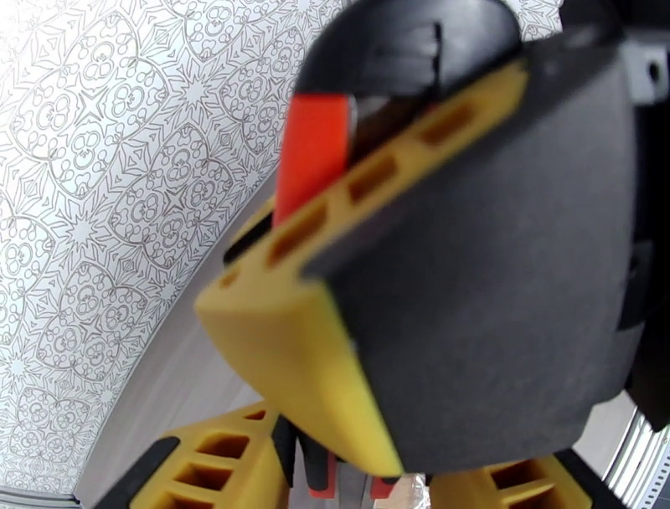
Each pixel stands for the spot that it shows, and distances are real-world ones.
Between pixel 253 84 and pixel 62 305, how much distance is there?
0.445 meters

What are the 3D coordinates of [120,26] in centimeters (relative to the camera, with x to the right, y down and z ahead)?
(-27.2, -25.4, 27.6)

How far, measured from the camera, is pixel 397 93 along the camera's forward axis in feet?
0.159

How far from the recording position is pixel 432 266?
0.034 m

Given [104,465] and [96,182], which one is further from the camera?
[104,465]

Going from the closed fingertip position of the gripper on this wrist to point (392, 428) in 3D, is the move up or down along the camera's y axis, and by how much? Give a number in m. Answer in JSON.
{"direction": "up", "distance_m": 0.025}

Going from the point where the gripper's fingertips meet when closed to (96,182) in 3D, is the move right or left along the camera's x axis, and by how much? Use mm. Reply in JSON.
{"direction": "left", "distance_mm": 325}

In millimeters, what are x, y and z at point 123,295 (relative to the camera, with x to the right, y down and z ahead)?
(-349, 81, 449)

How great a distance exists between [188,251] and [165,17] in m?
0.371

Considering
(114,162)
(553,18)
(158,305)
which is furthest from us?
(158,305)

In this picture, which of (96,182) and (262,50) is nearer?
(96,182)

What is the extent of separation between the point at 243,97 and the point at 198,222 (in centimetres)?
21.2

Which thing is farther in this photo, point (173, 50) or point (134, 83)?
point (173, 50)

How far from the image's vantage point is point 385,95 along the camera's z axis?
4.9 cm

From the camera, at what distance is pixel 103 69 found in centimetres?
28.9

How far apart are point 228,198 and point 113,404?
0.445 meters

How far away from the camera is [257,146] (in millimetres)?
576

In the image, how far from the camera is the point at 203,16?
365 millimetres

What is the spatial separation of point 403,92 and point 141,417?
1.995ft

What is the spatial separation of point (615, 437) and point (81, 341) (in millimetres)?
782

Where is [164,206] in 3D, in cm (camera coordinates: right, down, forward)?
(-27.4, -5.4, 46.3)

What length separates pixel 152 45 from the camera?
1.082 ft

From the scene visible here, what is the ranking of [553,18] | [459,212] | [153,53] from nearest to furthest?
[459,212]
[153,53]
[553,18]

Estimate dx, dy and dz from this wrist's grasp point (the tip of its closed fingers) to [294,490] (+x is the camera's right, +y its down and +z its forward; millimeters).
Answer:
(-76, 272, 275)

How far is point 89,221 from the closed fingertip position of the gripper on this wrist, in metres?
0.443

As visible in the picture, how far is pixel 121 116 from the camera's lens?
343mm

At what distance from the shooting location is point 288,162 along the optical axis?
5.4 centimetres
